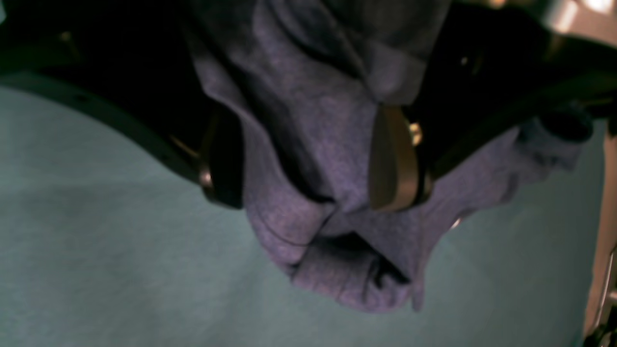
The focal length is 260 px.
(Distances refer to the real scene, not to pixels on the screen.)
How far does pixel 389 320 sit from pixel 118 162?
0.551ft

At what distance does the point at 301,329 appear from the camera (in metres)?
0.13

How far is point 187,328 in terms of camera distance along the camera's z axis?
0.329 ft

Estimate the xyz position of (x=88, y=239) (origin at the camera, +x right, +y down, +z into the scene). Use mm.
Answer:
(-72, 21, 85)

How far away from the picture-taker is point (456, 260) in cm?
20.5

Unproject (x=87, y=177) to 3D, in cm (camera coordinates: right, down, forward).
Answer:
(-7.2, 0.1, 8.5)

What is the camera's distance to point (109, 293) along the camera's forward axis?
0.288ft

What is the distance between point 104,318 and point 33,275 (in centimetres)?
2.5

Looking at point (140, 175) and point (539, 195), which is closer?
point (140, 175)

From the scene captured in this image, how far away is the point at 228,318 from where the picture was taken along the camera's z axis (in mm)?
109

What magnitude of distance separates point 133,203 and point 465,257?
0.23m

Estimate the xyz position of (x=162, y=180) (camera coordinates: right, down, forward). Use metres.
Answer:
(-0.054, 0.002, 0.096)

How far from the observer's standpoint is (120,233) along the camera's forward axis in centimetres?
9.0

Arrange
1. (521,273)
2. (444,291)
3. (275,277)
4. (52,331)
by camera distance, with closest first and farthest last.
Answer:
1. (52,331)
2. (275,277)
3. (444,291)
4. (521,273)

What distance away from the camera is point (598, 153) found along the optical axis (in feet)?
1.50

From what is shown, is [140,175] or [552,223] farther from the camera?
[552,223]

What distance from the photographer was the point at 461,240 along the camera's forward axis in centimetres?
20.6

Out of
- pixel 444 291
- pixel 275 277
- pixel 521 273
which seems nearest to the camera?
pixel 275 277

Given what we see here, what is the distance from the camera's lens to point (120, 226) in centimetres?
9.0

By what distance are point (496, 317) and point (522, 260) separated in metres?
0.07

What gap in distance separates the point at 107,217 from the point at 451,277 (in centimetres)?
22.1

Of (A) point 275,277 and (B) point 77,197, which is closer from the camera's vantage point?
(B) point 77,197

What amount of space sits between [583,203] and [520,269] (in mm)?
262
